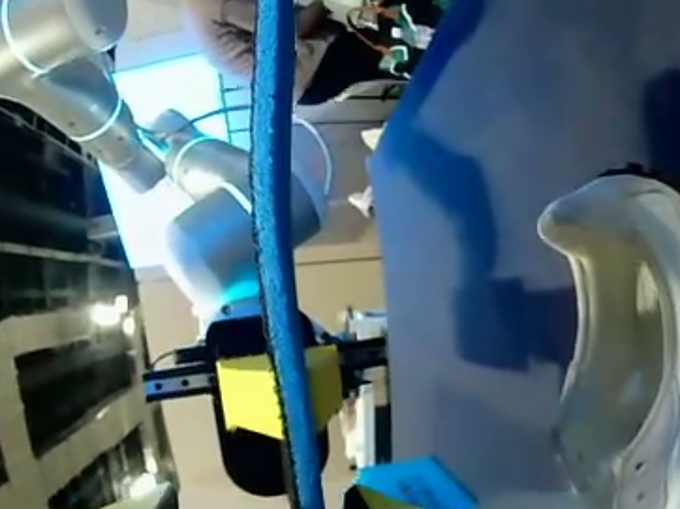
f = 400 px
the insole @ [278, 254] distance to camera	3 inches
camera depth of pixel [61, 273]	181 inches
sensor-to-pixel [209, 263] distance	14 inches
farther from viewpoint pixel [449, 40] vs pixel [277, 325]	pixel [449, 40]
farther one between pixel [27, 339] and pixel [406, 70]	pixel [27, 339]
